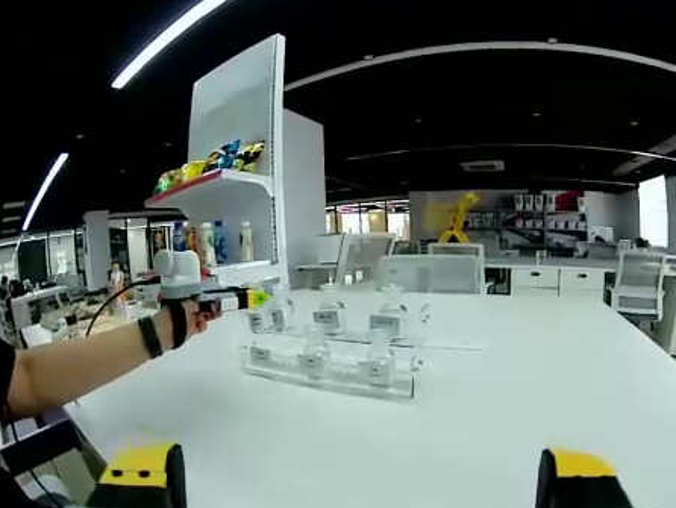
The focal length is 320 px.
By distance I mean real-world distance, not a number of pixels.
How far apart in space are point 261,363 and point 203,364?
161 millimetres

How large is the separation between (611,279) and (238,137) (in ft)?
9.279

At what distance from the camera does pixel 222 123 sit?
61.71 inches

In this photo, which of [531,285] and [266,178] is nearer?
[266,178]

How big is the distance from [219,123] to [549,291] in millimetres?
2512

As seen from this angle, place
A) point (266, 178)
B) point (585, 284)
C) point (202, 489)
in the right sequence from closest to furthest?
point (202, 489), point (266, 178), point (585, 284)

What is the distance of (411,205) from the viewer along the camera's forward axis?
18.617 ft

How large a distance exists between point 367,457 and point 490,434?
155mm

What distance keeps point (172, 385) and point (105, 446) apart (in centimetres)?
21.6

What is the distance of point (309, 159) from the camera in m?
3.776

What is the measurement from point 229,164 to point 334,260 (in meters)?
1.888

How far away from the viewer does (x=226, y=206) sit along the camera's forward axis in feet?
4.889

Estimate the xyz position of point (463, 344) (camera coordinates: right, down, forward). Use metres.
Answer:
(0.274, 0.195, 0.642)

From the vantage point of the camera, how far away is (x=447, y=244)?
236.2cm

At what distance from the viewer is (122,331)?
1.247 feet

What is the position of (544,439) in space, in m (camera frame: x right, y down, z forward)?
(0.246, 0.213, 0.273)

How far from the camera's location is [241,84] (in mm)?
1489

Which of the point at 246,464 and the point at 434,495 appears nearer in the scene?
the point at 434,495

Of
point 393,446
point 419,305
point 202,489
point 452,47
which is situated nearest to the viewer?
point 202,489

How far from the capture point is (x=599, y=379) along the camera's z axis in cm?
37.4

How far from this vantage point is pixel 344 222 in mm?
5896

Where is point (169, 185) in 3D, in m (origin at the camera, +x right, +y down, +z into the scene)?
(-0.876, -0.379, 1.477)

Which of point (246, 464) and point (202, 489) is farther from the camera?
point (246, 464)
